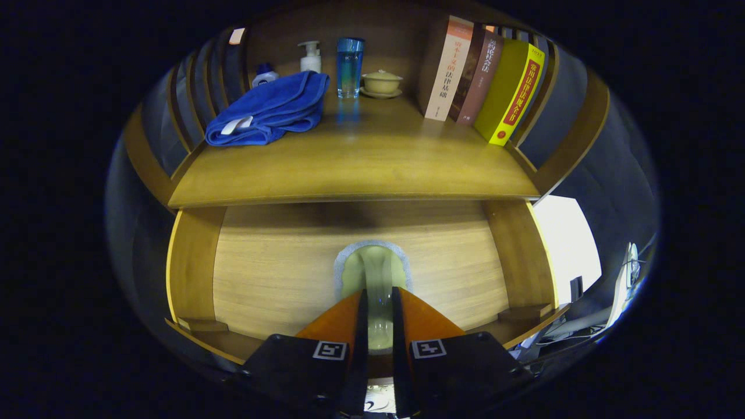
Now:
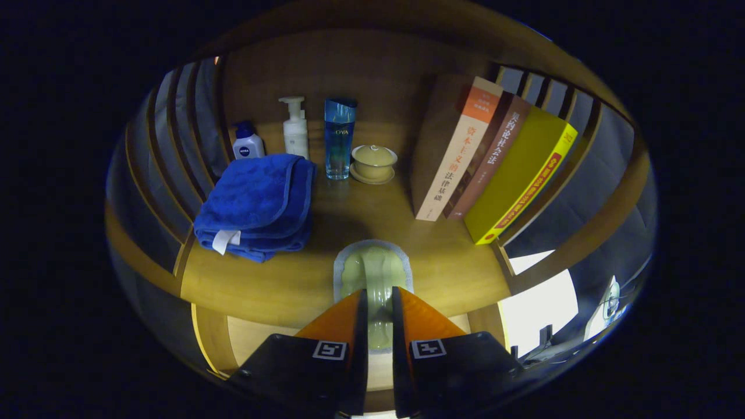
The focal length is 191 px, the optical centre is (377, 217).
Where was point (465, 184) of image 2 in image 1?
[466, 87]
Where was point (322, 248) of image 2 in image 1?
[332, 131]
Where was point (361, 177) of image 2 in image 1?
[370, 93]
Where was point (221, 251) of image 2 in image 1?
[229, 133]
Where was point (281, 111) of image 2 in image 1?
[298, 53]
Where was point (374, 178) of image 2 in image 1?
[383, 92]
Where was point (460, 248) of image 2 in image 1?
[473, 143]
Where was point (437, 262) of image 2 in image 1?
[452, 147]
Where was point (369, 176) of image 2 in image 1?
[378, 91]
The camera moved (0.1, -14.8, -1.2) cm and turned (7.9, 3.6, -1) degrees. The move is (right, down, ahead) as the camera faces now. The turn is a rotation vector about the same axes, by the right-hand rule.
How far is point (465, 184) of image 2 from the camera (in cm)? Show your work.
Same point in image 1: (466, 87)
Lens distortion: too large to triangulate
Depth by eye ≈ 26.3 cm
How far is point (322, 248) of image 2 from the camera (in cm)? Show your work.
Same point in image 1: (332, 131)
Lens distortion: too large to triangulate
Depth by eye ≈ 24.8 cm
